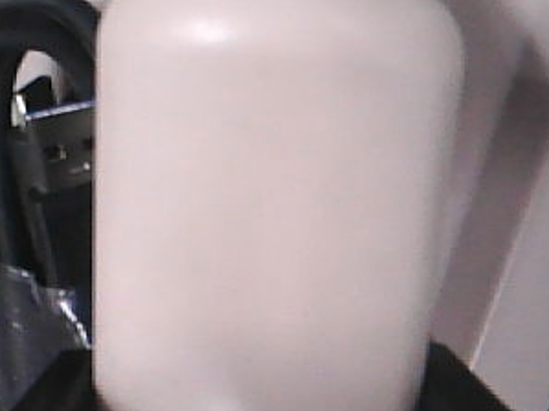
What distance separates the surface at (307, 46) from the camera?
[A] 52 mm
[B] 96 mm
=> [B]
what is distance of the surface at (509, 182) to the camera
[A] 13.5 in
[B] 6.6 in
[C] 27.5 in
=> [B]
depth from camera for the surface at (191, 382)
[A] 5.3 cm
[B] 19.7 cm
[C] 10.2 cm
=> [C]
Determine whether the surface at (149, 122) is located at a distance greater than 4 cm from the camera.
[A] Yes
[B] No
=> [A]
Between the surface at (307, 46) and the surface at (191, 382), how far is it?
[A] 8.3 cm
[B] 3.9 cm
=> [B]
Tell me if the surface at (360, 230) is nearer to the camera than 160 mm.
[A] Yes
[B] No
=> [A]
